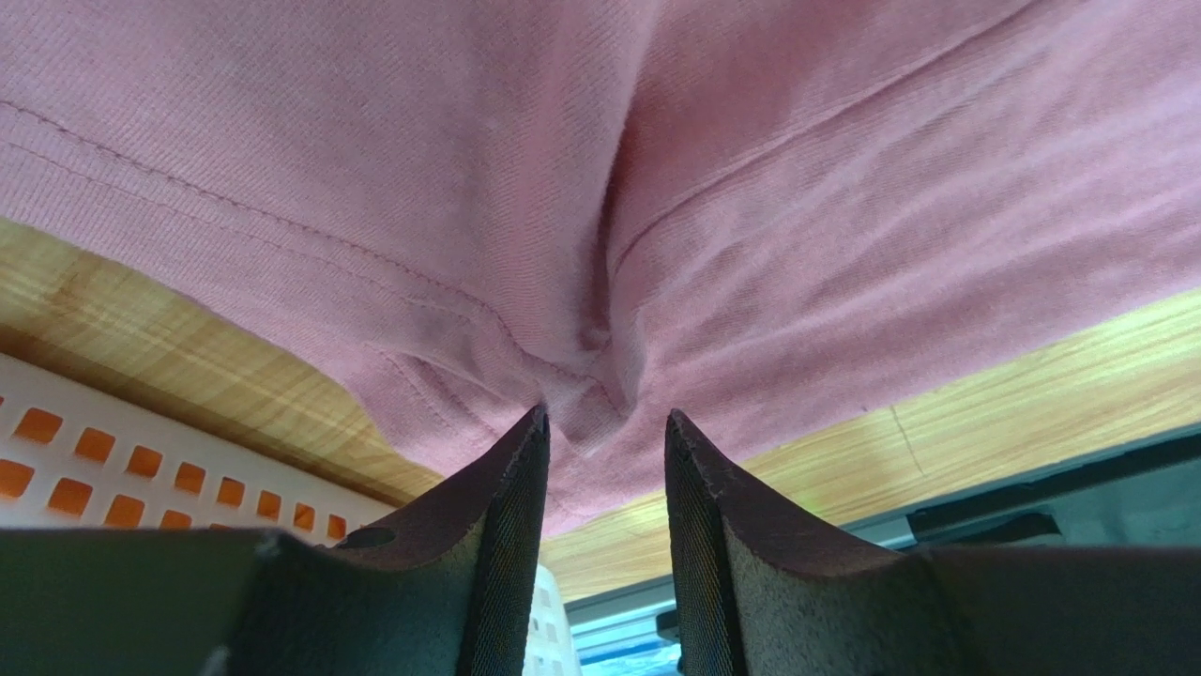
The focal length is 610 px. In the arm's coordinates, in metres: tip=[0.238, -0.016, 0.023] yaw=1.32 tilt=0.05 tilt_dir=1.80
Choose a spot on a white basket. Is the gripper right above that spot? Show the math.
White basket: at (106, 466)
Going straight down, the gripper lands at: (605, 404)
Error right in the image ≈ -0.112 m
Error up in the image ≈ 0.005 m (measured in the arm's xy plane; from this camera angle, the point appears below the landing spot)
Image right, in the arm's axes = (cos(yaw), sin(yaw)) = (cos(1.32), sin(1.32)) = (0.248, 0.969)
Image up, in the arm's axes = (-sin(yaw), cos(yaw)) = (-0.969, 0.248)
Move = error right · image right + error up · image up = -0.112 · (0.248, 0.969) + 0.005 · (-0.969, 0.248) = (-0.033, -0.107) m
Target = tip + move = (0.238, -0.016) + (-0.033, -0.107) = (0.205, -0.123) m
Length of the move = √((-0.033)² + (-0.107)²) = 0.112 m
Lined up (within 0.02 m)? 0.112 ≥ 0.02, so no
